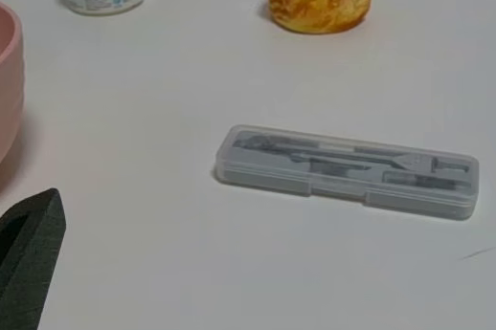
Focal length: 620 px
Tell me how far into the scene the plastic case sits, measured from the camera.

The depth of the plastic case is 30.5 cm.

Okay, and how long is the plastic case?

From one end to the other, the plastic case is roughly 12.9 cm.

